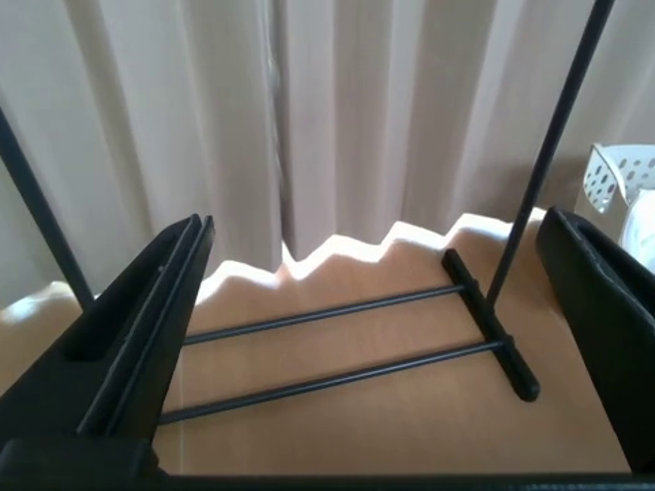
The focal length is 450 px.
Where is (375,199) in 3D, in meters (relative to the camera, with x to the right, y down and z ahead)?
(0.113, -0.107, 1.032)

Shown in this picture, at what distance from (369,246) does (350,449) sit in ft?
1.687

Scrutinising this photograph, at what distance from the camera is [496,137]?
3.390 feet

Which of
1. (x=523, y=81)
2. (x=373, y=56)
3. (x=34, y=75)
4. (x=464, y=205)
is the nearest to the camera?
(x=34, y=75)

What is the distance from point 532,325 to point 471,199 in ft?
1.179

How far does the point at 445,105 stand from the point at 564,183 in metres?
0.481

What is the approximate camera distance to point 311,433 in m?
0.813

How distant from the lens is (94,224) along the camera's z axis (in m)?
0.919

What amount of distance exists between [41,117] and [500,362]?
3.161ft

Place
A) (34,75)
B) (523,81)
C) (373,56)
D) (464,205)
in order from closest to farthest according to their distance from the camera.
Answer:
(34,75), (373,56), (523,81), (464,205)

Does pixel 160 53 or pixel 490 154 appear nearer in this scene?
pixel 160 53

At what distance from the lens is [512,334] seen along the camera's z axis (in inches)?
38.17

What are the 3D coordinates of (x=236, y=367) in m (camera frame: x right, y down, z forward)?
(-0.185, 0.249, 0.915)

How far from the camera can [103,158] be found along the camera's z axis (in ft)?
2.713

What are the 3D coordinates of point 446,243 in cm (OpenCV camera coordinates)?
(32.0, -0.6, 118.4)

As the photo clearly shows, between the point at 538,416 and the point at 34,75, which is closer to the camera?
the point at 34,75

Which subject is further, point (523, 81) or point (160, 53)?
point (523, 81)

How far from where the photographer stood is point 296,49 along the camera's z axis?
0.751m

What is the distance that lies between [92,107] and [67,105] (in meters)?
0.036

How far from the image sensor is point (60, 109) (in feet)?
2.446

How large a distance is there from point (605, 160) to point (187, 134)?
750mm

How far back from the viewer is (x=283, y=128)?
33.36 inches

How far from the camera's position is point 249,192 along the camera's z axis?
93.0 centimetres
